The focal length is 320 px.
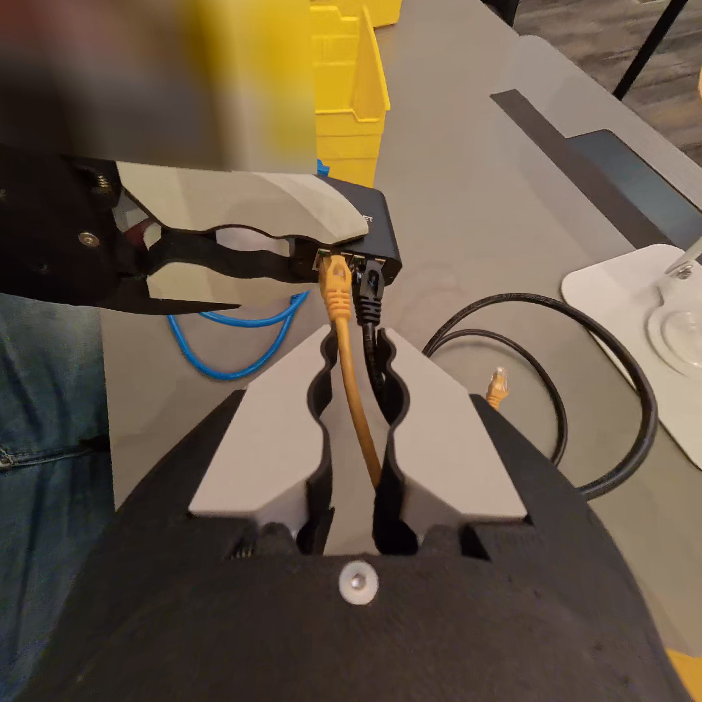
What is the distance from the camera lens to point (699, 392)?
28.9 centimetres

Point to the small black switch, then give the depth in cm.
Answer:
[382, 225], 16.0 cm

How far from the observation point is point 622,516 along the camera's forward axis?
24.7 cm

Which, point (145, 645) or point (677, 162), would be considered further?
point (677, 162)

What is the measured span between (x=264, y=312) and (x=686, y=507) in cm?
40.0

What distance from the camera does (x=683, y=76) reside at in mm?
1810

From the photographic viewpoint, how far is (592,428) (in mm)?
279

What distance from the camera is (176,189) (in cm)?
11.1

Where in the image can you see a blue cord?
[234,375]

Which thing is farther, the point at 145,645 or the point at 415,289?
the point at 415,289

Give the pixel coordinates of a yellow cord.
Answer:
(338, 292)

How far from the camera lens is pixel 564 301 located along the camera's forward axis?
1.114 ft

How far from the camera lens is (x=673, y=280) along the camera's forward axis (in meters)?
0.34

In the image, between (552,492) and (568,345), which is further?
(568,345)

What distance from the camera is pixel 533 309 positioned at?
0.33 metres

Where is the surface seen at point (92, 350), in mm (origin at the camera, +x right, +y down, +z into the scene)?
(-274, 0, 350)

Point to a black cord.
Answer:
(370, 292)

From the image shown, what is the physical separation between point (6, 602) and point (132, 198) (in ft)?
1.09

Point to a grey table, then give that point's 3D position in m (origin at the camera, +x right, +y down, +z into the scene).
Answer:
(451, 192), at (0.128, -0.200, 0.412)

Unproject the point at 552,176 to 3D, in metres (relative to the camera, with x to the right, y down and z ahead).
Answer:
(0.266, -0.229, 0.426)

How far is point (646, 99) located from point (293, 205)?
2576 millimetres

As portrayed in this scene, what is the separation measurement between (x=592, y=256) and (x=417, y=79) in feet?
1.31
